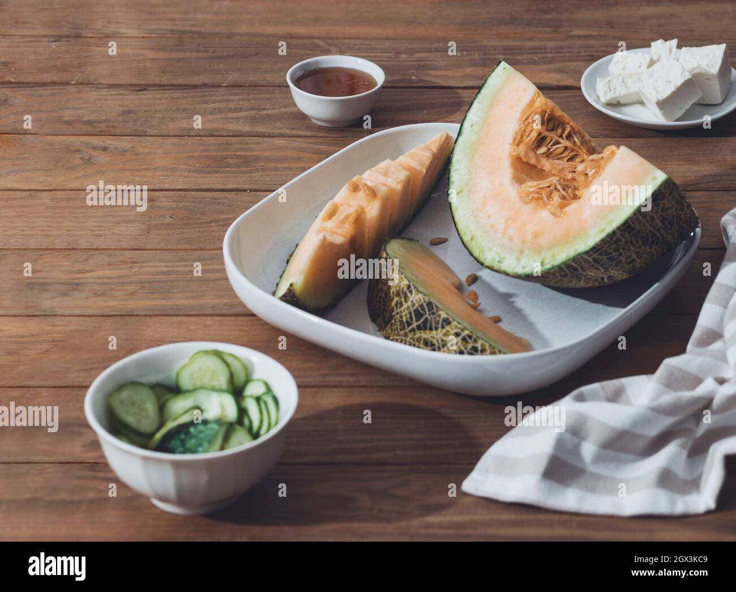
**Question:** Is the breadth of the cantaloupe slice located at 556,194 smaller than 6 cm?
[A] No
[B] Yes
**Answer:** [A] No

**Question:** In this image, is the white bowl located at 189,469 narrower than 18 cm?
[A] No
[B] Yes
**Answer:** [B] Yes

**Question:** how long is the cucumber slice with green skin located at 203,403
[A] 2.1 cm
[B] 4.1 cm
[C] 7.9 cm
**Answer:** [B] 4.1 cm

**Question:** What distance is there between the feta cheese cube located at 668,89 and the white square plate located at 503,296?
[A] 17.4 cm
[B] 29.0 cm
**Answer:** [B] 29.0 cm

**Question:** Give the depth of the cucumber slice with green skin located at 203,403 relative to the camera.
[A] 69.8 cm
[B] 32.3 cm
[C] 22.0 cm
[D] 47.5 cm
**Answer:** [A] 69.8 cm

